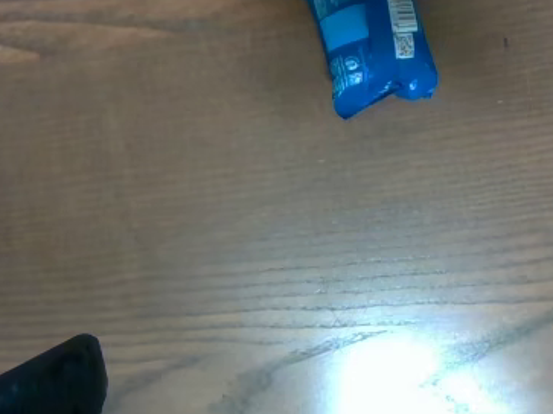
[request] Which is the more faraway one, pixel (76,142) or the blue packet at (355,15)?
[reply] Pixel (76,142).
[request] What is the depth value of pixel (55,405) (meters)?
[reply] 0.09 meters.
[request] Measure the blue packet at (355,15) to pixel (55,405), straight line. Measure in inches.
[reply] 8 inches.
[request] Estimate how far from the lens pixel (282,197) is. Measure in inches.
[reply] 11 inches.
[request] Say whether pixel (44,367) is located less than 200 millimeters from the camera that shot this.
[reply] Yep.
